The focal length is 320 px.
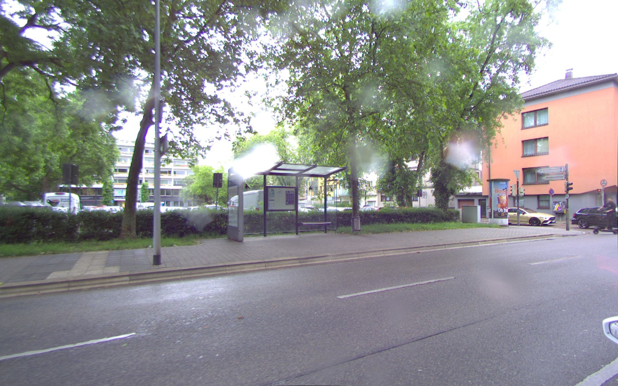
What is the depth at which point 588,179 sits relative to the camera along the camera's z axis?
28211mm

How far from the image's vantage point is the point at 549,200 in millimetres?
30760

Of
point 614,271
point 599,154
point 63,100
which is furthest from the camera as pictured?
point 599,154

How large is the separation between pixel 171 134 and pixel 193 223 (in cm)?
501

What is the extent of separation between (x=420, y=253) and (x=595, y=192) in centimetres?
2678

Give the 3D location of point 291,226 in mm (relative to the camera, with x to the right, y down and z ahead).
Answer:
(-1009, 1515, 15774)

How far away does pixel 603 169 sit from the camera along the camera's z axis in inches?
1078

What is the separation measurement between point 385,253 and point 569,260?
4.73 meters

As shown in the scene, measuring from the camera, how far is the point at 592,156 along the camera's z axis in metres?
28.0

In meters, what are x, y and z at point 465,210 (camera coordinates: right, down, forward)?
(10.65, 1.02, 21.96)

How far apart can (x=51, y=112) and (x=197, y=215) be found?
1622cm

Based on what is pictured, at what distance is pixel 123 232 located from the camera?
10995mm

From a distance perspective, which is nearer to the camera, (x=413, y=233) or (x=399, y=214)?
(x=413, y=233)

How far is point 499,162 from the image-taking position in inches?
1360

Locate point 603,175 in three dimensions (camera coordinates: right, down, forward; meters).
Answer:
(25.23, -1.66, 27.42)

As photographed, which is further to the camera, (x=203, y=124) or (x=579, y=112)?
(x=579, y=112)

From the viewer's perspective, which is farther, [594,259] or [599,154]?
[599,154]

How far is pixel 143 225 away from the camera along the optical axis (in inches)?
489

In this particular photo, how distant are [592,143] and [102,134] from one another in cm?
6240

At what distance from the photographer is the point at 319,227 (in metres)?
16.9

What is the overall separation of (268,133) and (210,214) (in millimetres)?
27849

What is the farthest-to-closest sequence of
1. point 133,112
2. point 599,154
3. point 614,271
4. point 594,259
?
1. point 599,154
2. point 133,112
3. point 594,259
4. point 614,271

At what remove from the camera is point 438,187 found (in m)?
22.0
